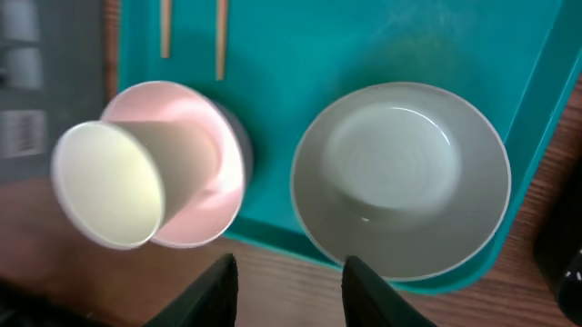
Find the distance between point 233,19 and the camera.
Answer:
I'd estimate 0.218 meters.
Which one is more distant from the lens: point 424,299 or point 215,259?
Answer:
I think point 215,259.
Please report the distance between the lens and point 73,54.
Answer:
I'd estimate 0.219 meters.
How much is the distance from point 233,19 to point 546,213?
Answer:
~0.256 meters
I'm checking: point 120,108 further than 0.1 meters from the camera? Write 1 for yes and 0 for no.
Answer:
1
please estimate depth for point 264,115
Answer:
The camera is 0.230 meters from point 264,115.
Can you tell if point 546,213 is more than 0.5 meters away from the camera? Write 1 for yes and 0 for no.
Answer:
0
